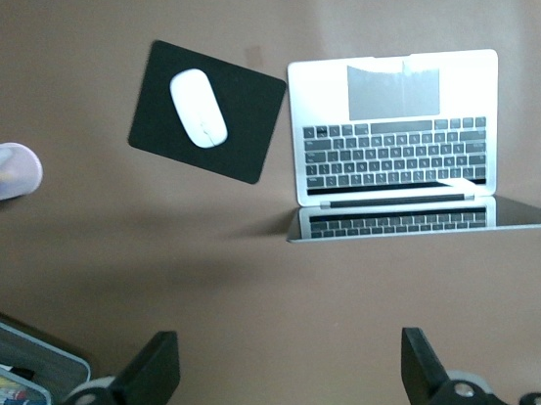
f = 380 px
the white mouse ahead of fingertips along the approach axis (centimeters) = 39
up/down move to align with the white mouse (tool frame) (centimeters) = up: 15
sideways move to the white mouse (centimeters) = left: 16
